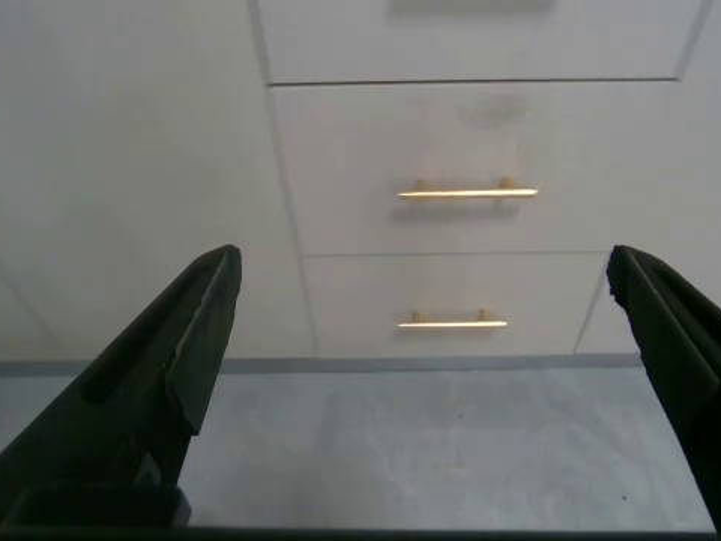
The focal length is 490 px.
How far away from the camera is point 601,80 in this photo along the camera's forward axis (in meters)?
0.455

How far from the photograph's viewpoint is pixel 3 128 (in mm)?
491

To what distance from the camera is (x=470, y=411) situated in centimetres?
72.8

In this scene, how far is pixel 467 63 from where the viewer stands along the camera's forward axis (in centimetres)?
44.5

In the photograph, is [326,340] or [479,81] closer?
[479,81]

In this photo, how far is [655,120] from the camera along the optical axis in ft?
1.578

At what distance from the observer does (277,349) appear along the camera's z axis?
28.82 inches

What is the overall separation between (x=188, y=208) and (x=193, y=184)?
0.034 m

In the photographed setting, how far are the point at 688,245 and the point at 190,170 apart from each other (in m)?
0.606

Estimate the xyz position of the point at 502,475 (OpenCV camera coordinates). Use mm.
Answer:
(197, 284, 667)

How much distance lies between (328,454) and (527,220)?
1.390 feet

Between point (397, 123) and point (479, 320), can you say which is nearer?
point (397, 123)

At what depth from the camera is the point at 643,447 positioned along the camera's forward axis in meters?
0.670

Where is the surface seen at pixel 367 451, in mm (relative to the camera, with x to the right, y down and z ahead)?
(11, 259, 701)

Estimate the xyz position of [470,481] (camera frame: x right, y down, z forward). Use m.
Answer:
(0.153, 0.290, 0.665)

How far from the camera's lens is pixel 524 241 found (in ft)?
1.937

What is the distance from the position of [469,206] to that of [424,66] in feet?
0.558

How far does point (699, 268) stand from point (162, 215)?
67.9cm

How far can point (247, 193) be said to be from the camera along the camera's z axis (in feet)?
1.779

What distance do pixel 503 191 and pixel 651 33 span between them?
0.643 ft
